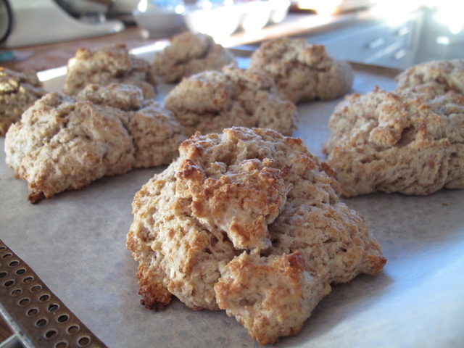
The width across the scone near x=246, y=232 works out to 0.075 metres.
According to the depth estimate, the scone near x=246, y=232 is 0.178 metres from the camera.
